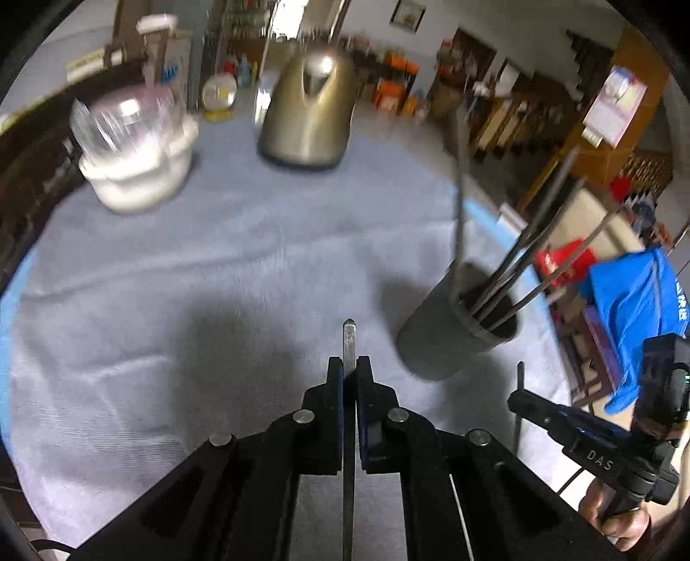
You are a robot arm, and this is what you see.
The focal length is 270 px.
I want to know how far point (323, 190) is from the camera.
(a) 0.380m
(b) 0.807m
a

Depth-wise, point (361, 390) or point (420, 100): which comes first?
(a) point (361, 390)
(b) point (420, 100)
a

Quick one: point (275, 295) nearer the lens than point (337, 255)?
(a) Yes
(b) No
a

distance camera point (117, 285)
(a) 0.044m
(b) 0.204m
(c) 0.095m
b

Kindly provide the distance between point (323, 190) and point (275, 295).
(a) 0.406m
(b) 0.800m
(c) 0.206m
c

Depth reading at point (384, 97)?
(a) 6.073m
(b) 2.992m
b

Between point (337, 255) and point (117, 285), what's the distance?
(a) 0.615m
(b) 0.257m
(c) 0.397m
b

